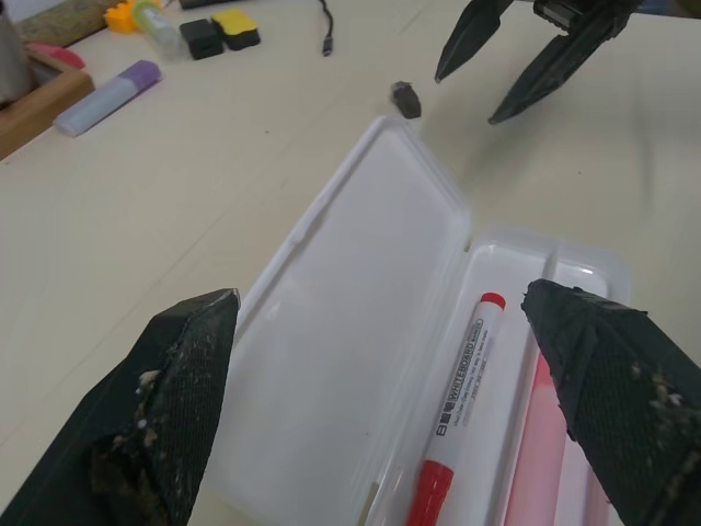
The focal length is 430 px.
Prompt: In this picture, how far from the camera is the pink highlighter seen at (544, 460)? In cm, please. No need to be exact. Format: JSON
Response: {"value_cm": 19}

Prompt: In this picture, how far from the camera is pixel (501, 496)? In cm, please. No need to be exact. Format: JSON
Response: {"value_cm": 19}

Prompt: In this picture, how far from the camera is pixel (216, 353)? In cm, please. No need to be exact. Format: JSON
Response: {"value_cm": 9}

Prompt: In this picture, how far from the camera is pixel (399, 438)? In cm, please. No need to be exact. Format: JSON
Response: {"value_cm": 20}

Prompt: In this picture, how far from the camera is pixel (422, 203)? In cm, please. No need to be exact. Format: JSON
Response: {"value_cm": 24}

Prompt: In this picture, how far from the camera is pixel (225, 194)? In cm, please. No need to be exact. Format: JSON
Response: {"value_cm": 33}

